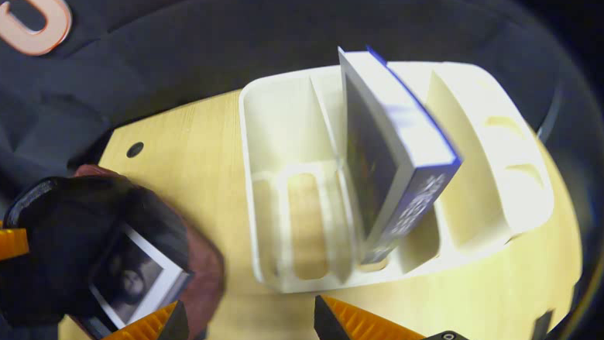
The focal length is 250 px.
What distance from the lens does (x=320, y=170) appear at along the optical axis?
0.40 meters

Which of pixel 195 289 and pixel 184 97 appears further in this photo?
pixel 184 97

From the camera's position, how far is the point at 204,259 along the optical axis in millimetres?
295

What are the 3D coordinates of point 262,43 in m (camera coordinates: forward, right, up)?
(0.455, -0.060, 0.300)

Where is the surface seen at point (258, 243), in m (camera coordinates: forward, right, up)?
(0.219, -0.039, -0.077)

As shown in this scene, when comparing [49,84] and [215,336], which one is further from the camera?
[49,84]

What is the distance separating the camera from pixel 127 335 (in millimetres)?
68

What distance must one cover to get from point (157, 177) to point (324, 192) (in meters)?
0.35

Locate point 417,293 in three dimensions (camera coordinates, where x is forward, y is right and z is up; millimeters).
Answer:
(284, 177, -180)

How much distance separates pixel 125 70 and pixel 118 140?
262 millimetres

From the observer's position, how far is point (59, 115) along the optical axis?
460 mm

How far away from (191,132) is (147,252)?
341 mm

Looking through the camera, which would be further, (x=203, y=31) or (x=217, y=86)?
(x=217, y=86)

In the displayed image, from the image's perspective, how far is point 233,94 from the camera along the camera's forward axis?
0.60m

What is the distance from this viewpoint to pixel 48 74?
0.34 meters

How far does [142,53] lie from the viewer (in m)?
0.40

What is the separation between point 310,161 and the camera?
40.2 centimetres

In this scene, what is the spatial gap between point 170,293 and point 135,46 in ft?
1.75

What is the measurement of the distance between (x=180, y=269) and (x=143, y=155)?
1.253 feet

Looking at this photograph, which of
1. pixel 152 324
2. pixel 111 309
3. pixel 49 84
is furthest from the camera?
pixel 49 84

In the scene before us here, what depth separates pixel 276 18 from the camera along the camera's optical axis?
0.40 m

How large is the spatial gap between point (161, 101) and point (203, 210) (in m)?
0.38

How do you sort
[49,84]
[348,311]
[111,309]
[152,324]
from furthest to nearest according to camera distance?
[49,84] > [111,309] > [348,311] > [152,324]
